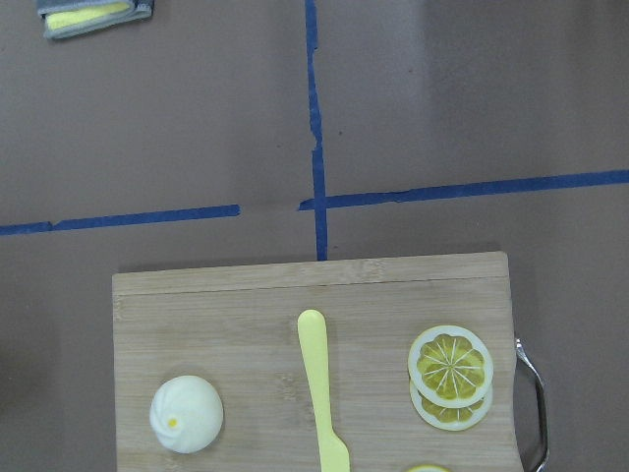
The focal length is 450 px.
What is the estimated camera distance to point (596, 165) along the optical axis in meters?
0.335

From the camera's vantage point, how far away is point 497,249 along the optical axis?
0.347 meters

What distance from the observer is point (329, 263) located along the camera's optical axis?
360 millimetres

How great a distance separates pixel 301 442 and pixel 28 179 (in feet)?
1.186

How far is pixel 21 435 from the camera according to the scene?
1.430 ft

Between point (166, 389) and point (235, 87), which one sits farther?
point (235, 87)

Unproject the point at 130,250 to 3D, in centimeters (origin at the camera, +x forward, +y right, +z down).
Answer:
(42.0, -17.1, 1.5)

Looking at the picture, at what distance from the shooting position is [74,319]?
0.429 metres

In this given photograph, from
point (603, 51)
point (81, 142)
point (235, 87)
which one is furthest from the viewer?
point (81, 142)

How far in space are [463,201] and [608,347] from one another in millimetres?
147

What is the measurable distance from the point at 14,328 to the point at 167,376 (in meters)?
0.181

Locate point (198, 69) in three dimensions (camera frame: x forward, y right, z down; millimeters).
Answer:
(413, -107, -150)

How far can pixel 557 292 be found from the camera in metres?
0.336

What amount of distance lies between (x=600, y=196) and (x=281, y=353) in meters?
0.268

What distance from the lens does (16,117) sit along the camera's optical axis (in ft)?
1.499

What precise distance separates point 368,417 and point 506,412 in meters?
0.100

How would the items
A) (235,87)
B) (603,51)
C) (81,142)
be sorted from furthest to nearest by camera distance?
1. (81,142)
2. (235,87)
3. (603,51)

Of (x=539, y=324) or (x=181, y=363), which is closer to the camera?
(x=539, y=324)

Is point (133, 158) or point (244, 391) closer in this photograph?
point (244, 391)

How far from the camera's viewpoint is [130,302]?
39.9cm

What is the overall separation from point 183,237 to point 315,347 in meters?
0.156

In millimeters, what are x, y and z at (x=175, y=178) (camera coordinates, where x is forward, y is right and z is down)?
(413, -127, -51)

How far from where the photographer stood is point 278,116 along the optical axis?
393mm
